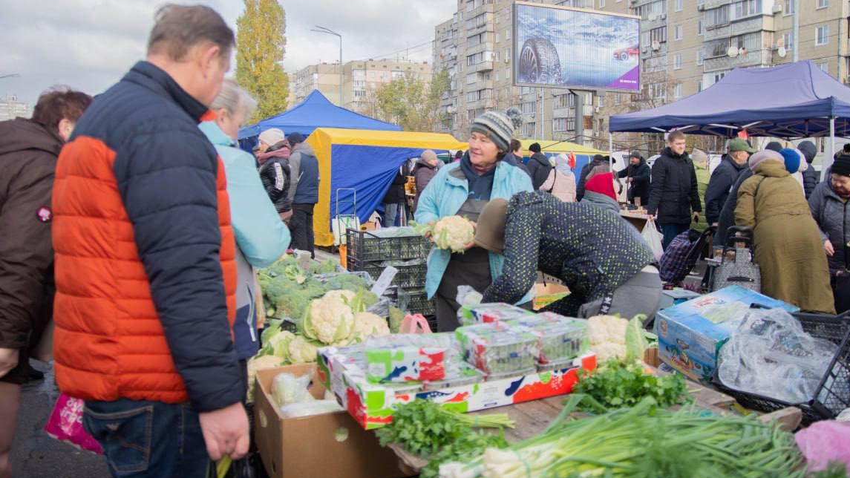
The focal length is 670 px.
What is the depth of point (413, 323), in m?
3.253
